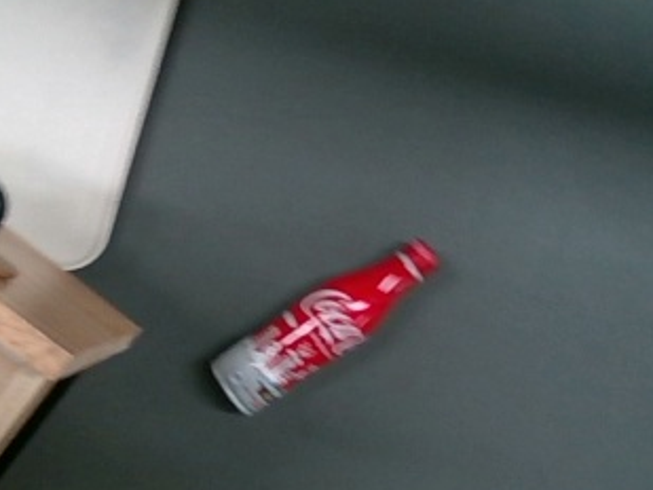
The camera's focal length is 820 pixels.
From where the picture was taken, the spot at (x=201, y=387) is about 64.9 cm away.
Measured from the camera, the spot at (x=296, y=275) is 65.0 cm away.
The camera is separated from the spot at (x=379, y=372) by 65.2 cm.
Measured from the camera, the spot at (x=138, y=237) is 64.6 cm away.
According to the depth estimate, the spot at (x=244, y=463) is 65.0 cm from the camera.
